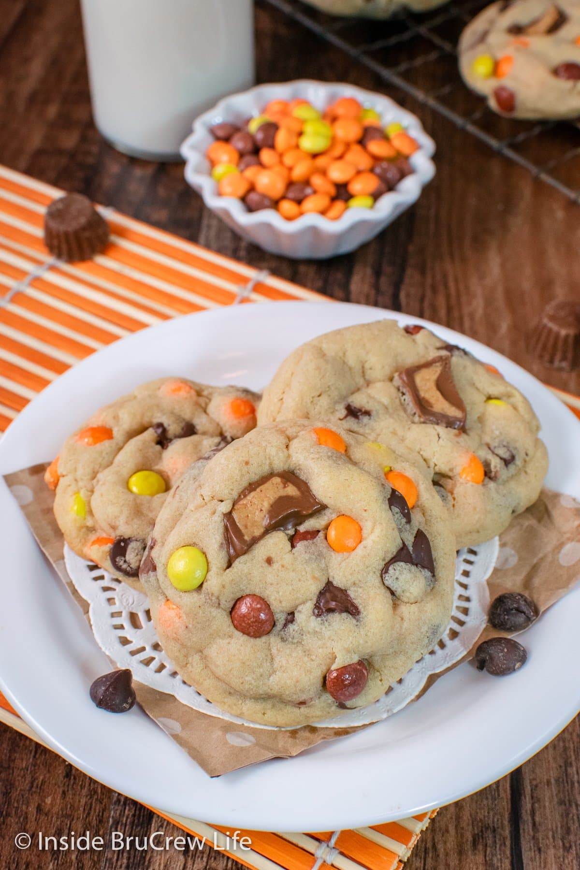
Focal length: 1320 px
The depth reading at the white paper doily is 377 mm.
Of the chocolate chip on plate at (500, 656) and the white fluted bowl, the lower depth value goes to the chocolate chip on plate.
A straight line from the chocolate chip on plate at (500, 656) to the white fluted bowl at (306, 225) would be 196 mm long.
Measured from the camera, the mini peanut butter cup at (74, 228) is 514 mm away.
